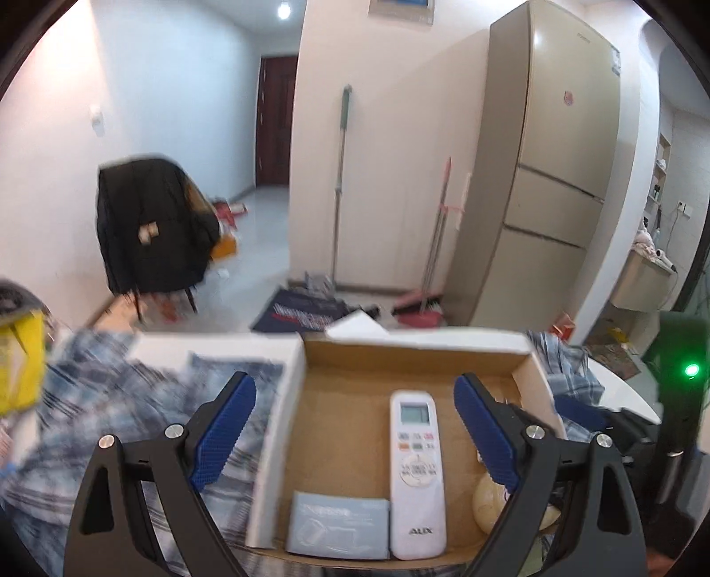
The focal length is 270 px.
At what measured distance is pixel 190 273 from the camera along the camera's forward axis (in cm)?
110.9

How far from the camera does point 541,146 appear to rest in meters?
0.718

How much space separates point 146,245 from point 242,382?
124.2 cm

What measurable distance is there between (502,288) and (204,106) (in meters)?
3.017

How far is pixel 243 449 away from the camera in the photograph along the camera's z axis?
186 mm

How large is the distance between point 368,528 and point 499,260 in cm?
109.8

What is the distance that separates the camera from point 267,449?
0.153m

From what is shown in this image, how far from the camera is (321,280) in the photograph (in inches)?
63.68

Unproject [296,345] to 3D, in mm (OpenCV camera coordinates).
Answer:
(-51, 39, 230)

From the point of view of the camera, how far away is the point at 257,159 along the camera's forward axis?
3552 millimetres

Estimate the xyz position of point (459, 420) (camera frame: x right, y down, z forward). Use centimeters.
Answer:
(9.6, 11.1, 22.2)

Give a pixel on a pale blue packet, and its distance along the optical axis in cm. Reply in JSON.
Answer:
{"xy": [340, 524], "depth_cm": 13.3}

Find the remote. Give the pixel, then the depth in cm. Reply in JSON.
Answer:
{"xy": [416, 475], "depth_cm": 16.9}

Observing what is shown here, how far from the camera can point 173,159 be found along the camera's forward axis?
1761mm

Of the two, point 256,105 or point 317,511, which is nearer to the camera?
point 317,511

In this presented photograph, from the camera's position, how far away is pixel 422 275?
1596mm

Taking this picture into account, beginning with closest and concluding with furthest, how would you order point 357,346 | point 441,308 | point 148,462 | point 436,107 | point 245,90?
point 148,462, point 357,346, point 436,107, point 441,308, point 245,90

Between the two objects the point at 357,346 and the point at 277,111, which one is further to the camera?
the point at 277,111

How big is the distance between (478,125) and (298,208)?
42.03 inches
